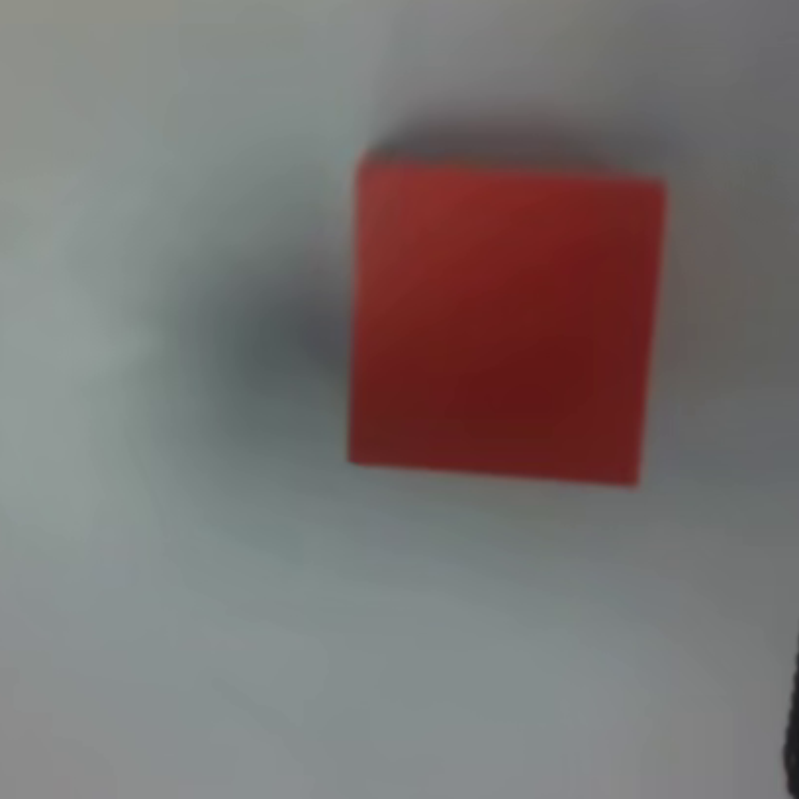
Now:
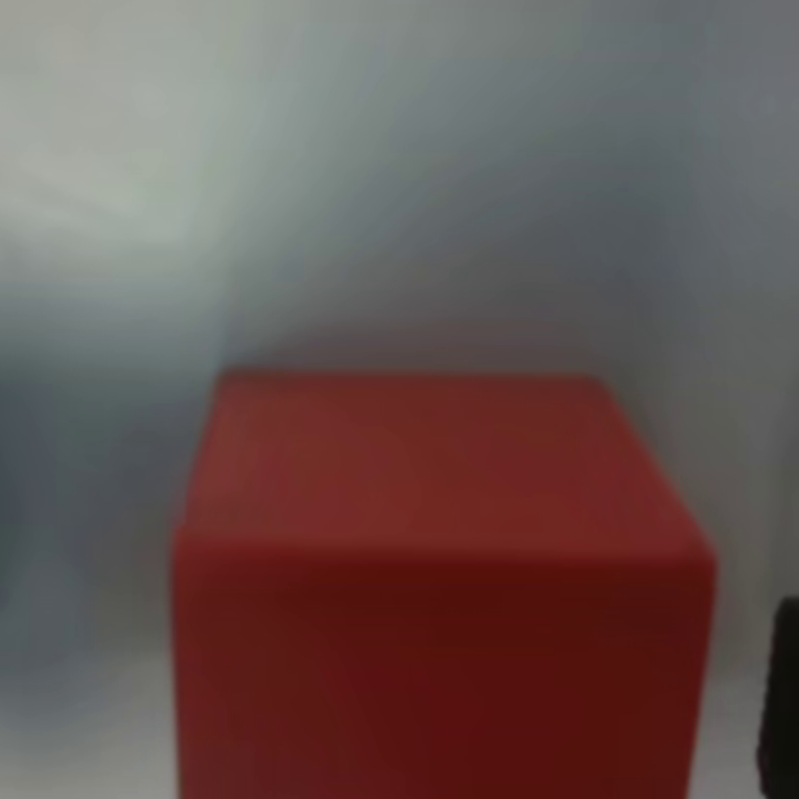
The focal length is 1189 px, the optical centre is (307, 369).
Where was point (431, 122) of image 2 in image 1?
out of view
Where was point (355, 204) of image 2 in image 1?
[435, 35]
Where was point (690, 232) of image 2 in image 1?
[642, 58]
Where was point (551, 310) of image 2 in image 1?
[555, 108]
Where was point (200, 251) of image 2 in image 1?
[338, 63]
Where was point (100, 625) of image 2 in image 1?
[259, 312]
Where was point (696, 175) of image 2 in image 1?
[646, 22]
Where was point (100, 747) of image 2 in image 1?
[253, 398]
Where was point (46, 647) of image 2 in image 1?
[223, 326]
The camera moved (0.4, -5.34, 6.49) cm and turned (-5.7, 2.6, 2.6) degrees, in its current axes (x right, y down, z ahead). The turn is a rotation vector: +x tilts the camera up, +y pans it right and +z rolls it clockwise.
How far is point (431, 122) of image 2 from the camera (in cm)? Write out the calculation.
Match in image 1: out of view, so can't triangulate
Depth by eye ~ 10.8 cm
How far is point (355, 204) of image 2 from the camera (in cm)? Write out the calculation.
Match in image 1: (435, 35)
Lens distortion: small
With the camera's turn undone = (435, 35) rotated by (5.7, -2.6, -2.6) degrees = (366, -100)
Shift in y = -100 - 204 = -304 px
Pixels from centre = -100 - 369 = -469 px
Depth = (focal length * move down - pixels from centre * move ahead) / shift = (1189 * (-5.34) - (-469) * 6.49) / (-304) = (-6349.26 - (-3043.81)) / (-304) = -3305.45 / (-304) = 10.9 cm
